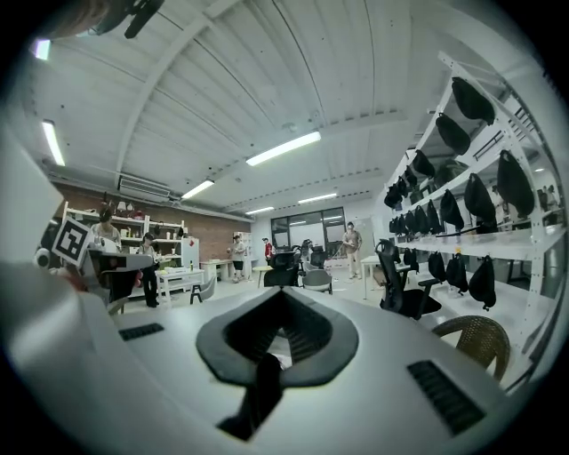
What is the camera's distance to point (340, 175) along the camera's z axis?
11.020 feet

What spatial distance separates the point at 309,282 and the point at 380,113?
279.9 cm

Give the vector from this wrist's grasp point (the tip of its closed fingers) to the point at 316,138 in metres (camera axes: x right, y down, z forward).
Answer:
(0.450, -1.163, 1.463)

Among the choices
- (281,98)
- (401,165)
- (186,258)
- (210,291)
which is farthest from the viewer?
(401,165)

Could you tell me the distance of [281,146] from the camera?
1695 mm

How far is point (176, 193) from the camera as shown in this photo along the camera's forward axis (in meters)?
3.325

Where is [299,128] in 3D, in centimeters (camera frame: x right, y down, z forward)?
(24.1, -143.7, 179.5)

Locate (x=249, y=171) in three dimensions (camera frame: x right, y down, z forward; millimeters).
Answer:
(-789, -1159, 2931)

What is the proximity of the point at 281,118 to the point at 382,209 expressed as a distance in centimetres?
440.5

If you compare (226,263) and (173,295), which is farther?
(226,263)

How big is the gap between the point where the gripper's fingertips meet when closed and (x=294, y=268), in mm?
1317

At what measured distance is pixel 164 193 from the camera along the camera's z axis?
2719mm

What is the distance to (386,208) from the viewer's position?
3.996 meters

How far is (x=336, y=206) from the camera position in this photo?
4674 millimetres

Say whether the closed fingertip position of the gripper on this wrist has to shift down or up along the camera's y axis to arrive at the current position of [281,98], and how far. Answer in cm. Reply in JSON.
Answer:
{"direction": "up", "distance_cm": 157.1}

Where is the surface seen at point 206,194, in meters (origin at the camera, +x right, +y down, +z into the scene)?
(-2.393, -0.867, 3.783)

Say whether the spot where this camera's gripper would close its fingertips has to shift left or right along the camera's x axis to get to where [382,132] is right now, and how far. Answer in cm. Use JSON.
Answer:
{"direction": "right", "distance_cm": 174.4}

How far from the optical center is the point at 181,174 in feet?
8.372

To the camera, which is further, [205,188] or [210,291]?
[205,188]

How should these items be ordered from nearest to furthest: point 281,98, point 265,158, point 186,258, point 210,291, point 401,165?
point 281,98 → point 210,291 → point 265,158 → point 186,258 → point 401,165

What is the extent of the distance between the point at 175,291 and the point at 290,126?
4.467 m

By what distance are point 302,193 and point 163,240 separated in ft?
13.431

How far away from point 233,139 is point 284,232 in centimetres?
363.9

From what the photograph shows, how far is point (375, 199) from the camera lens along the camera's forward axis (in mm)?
4218

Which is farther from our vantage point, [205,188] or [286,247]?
[286,247]

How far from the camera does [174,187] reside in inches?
118.66

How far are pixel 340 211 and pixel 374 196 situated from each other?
139.8 cm
